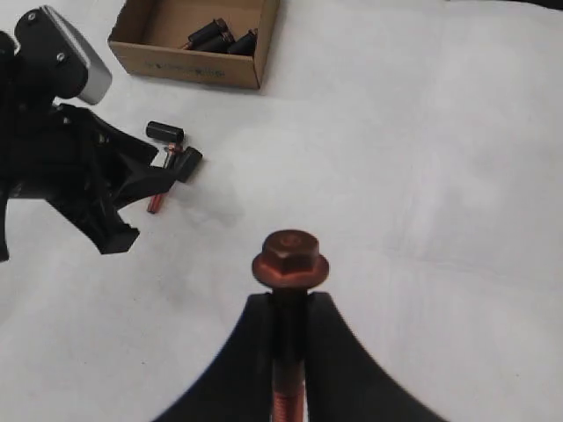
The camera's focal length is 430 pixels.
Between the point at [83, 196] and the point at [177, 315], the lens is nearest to the point at [83, 196].
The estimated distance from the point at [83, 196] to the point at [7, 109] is 2.5 inches.
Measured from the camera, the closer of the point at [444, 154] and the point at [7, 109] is the point at [7, 109].
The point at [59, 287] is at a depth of 15.8 inches.
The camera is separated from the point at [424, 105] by 17.5 inches.
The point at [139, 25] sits 19.2 inches from the camera.
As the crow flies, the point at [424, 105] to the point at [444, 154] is 2.2 inches.
